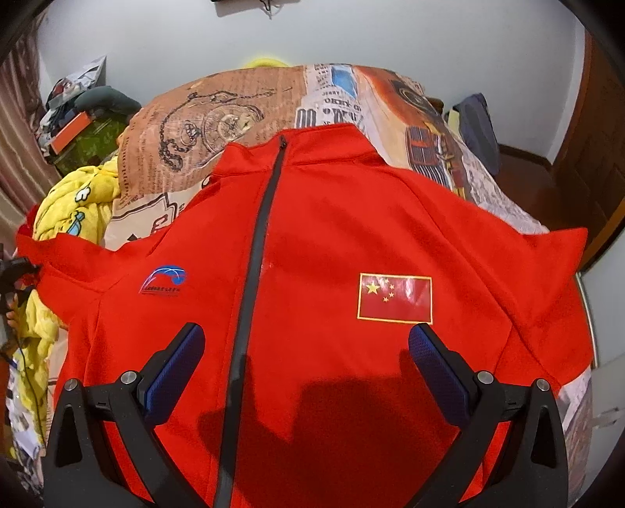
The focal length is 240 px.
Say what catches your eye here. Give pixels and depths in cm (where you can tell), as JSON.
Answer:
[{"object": "red zip-up jacket", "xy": [313, 235], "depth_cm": 19.4}, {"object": "wooden door", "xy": [586, 156]}, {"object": "bed cover", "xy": [219, 117], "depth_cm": 40.3}, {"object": "dark zipper", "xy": [258, 254], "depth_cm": 19.3}]

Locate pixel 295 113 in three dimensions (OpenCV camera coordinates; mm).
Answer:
(-15, -230, 332)

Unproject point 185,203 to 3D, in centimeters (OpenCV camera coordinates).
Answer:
(-20.7, -9.6, 37.3)

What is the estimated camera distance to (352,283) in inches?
6.78

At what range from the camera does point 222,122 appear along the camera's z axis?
1.328ft

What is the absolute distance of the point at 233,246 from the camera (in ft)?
0.66

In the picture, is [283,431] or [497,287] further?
[497,287]

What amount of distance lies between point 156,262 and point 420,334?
9.71 inches

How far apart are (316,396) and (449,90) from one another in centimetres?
149.5

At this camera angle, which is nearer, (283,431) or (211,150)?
(283,431)

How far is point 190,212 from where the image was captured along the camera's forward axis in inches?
10.63

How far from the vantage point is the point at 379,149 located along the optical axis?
1.074 feet

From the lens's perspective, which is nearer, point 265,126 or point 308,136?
point 308,136

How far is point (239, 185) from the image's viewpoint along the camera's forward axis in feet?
0.82

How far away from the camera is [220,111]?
1.328 ft

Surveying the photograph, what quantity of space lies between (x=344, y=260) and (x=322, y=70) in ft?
1.68

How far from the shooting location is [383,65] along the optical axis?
34.39 inches

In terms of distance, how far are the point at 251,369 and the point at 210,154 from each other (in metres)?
0.41
